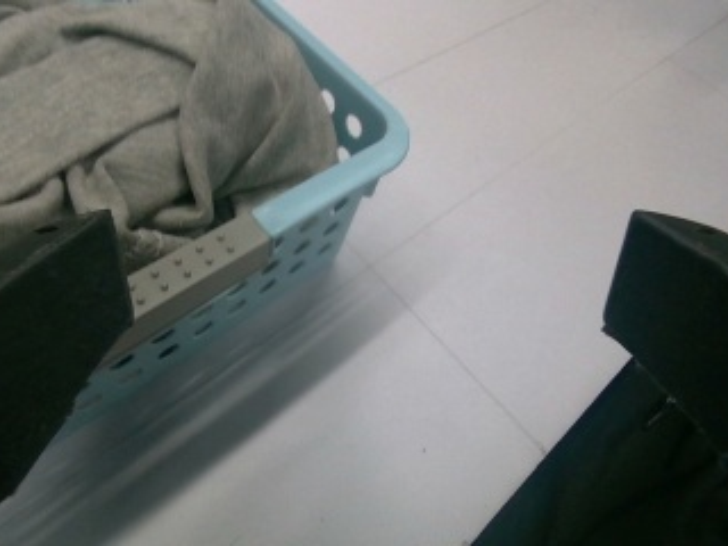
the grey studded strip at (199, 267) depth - 12.1 centimetres
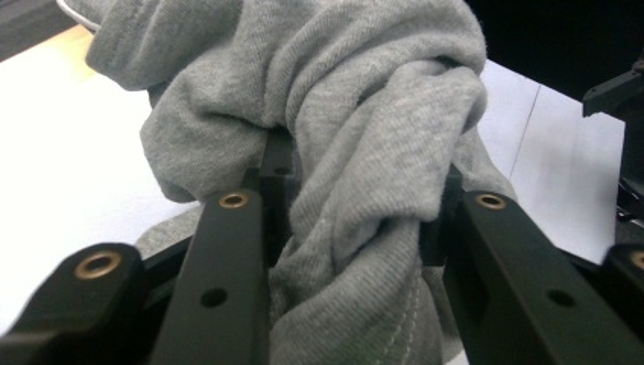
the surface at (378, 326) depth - 6.7 centimetres
